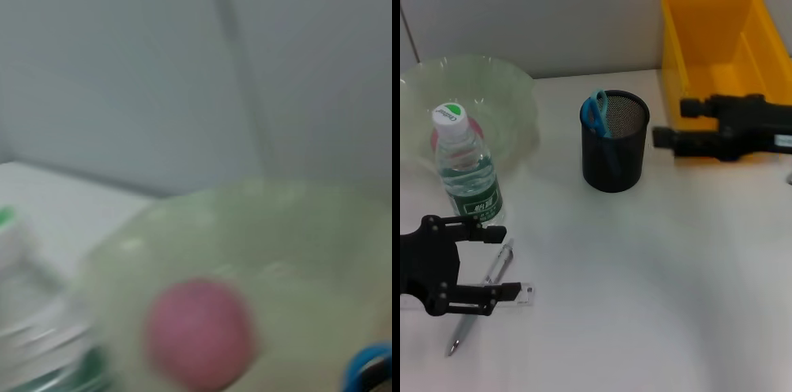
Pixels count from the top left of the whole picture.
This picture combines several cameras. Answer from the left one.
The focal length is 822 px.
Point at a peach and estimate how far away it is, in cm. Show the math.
Position in the image: (200, 332)
Opposite edges: (172, 379), (231, 290)
Apparent size = √((231 - 172)² + (379 - 290)²) = 107 px
True size ≈ 6.1 cm
Distance from the camera = focal length × true size / apparent size = 822 × 6.1 / 107 = 46.9 cm
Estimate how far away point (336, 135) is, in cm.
55.5
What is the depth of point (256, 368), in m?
0.41
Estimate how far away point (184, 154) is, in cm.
68.9
